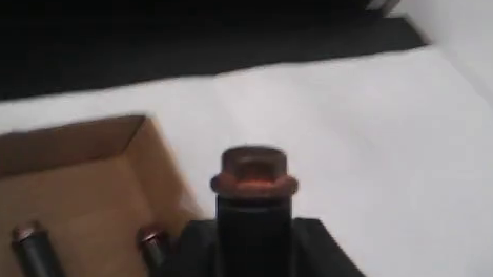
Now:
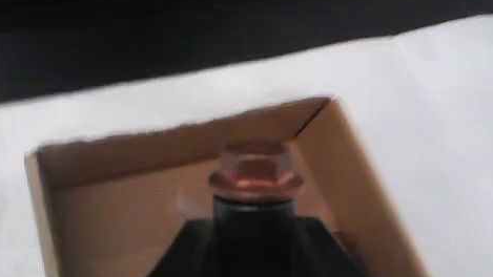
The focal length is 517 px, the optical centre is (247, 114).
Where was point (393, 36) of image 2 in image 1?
[210, 75]
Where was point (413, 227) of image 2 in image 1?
hidden
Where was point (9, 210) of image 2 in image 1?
out of view
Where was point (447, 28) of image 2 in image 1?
[255, 71]
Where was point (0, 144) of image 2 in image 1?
out of view
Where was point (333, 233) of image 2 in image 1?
[149, 230]
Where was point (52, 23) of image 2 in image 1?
out of view
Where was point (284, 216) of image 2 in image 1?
on the gripper
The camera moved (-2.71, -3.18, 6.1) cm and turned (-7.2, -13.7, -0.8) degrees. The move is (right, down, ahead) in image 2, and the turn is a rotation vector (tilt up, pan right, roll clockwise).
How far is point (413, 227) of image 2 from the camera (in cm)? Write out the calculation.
Match in image 1: hidden, so can't triangulate
Estimated depth ≈ 29.3 cm
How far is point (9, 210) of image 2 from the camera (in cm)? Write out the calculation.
Match in image 1: out of view, so can't triangulate
Estimated depth ≈ 24.2 cm
